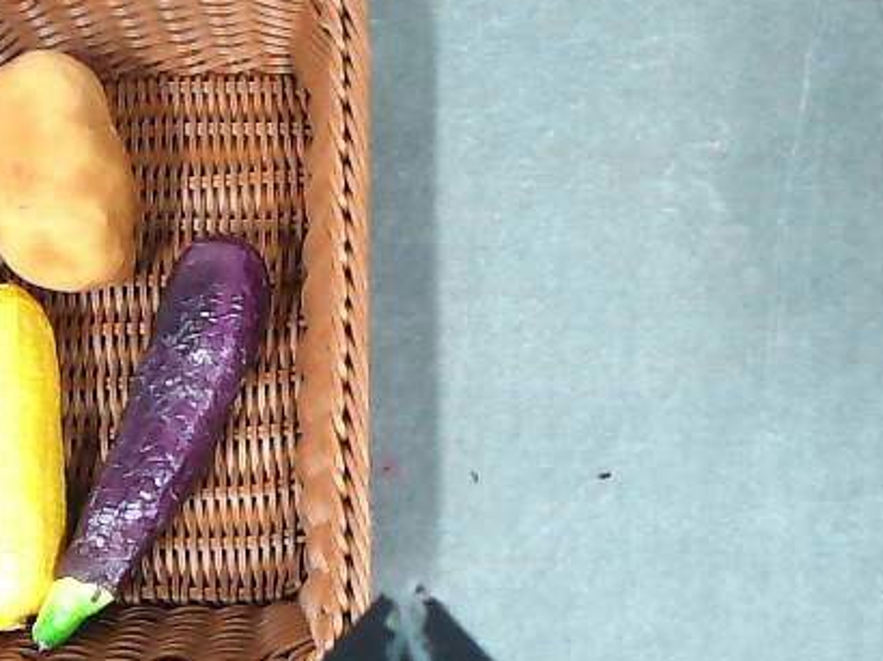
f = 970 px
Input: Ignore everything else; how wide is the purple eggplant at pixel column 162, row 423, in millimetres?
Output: 34 mm
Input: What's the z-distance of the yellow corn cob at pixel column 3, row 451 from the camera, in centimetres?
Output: 36.1 cm
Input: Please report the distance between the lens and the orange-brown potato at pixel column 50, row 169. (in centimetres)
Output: 35.4 cm
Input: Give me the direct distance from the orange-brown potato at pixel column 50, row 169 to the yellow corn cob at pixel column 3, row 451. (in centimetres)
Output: 10.5 cm
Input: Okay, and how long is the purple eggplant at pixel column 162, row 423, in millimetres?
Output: 151 mm
